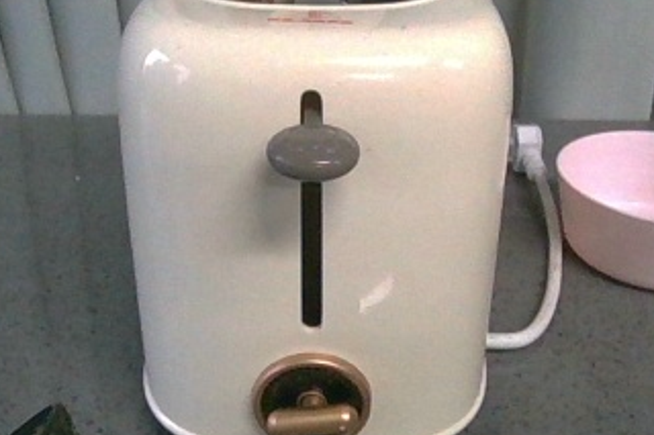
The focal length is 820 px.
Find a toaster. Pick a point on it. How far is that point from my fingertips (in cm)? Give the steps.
Where the fingertips would meet: at (415, 392), depth ~ 10.2 cm
Toaster: at (313, 141), depth ~ 21.0 cm
Ahead = object depth - fingertip depth = 21.0 - 10.2 = 10.8 cm
Right of the fingertips ~ -1.5 cm
Down from the fingertips ~ -4.5 cm
Total distance = sqrt(ahead**2 + right**2 + down**2) = sqrt(10.8**2 + (-1.5)**2 + (-4.5)**2) = 11.8 cm
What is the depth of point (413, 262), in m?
0.252
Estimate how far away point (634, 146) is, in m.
0.477
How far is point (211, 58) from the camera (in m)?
0.227
